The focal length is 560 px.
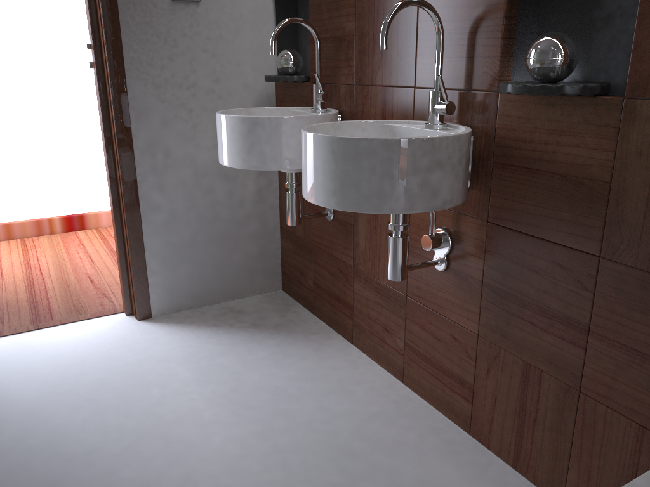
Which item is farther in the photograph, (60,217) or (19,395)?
(60,217)

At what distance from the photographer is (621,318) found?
114 centimetres

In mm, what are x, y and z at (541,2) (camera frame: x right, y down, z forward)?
(507, -565, 1319)

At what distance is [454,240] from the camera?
154 cm

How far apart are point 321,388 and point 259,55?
136 centimetres

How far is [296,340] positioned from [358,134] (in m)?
0.93

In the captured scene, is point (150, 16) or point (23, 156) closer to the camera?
point (150, 16)

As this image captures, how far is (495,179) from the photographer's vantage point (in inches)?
54.1

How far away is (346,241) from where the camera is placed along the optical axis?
2054mm

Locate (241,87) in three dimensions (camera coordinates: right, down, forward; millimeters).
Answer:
(-343, -640, 2311)

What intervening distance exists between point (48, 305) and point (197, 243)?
0.75 m

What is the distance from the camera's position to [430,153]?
1.22 m

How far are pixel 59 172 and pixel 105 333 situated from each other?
169 cm

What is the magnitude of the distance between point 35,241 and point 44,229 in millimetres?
140

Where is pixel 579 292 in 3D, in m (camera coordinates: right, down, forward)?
(0.55, 0.10, 1.21)

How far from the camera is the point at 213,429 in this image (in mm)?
1648

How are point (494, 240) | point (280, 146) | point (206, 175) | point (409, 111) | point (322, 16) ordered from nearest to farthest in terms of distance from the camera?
point (494, 240), point (409, 111), point (280, 146), point (322, 16), point (206, 175)

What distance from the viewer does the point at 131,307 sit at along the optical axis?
2402 millimetres

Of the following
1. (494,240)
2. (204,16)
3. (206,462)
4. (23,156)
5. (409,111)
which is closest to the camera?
(494,240)

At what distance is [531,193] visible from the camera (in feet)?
4.21

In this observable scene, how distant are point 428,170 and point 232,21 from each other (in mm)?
1363

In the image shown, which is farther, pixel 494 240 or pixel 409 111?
pixel 409 111

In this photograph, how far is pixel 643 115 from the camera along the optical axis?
40.7 inches
